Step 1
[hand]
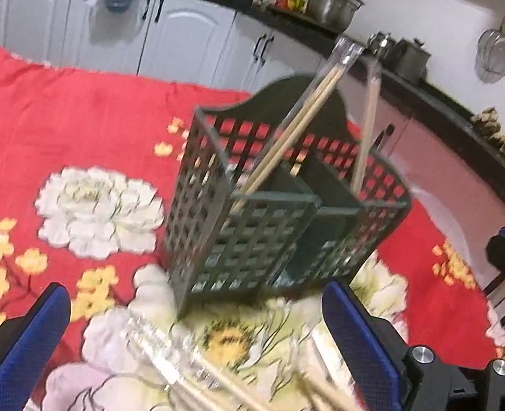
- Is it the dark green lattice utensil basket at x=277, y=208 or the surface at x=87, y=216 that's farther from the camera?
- the surface at x=87, y=216
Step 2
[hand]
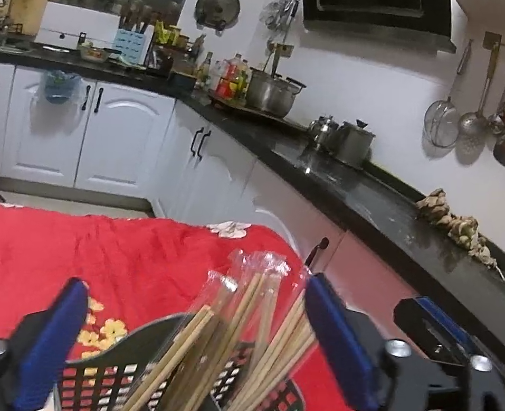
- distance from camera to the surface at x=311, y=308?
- 10.7 centimeters
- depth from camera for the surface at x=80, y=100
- 130.5 centimeters
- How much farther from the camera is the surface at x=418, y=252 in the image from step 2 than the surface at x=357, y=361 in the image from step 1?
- 43.5 centimeters
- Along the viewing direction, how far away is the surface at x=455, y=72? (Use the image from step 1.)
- 99.3 centimeters
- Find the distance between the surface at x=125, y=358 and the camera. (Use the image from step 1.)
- 16.9 centimeters
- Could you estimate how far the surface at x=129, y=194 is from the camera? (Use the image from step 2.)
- 167.6 centimeters
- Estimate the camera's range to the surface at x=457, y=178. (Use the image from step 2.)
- 93.0 centimeters
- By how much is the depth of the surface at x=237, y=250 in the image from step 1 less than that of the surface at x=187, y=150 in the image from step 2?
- 115.0 centimeters
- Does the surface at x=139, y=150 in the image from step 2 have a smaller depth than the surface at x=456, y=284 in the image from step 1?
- no
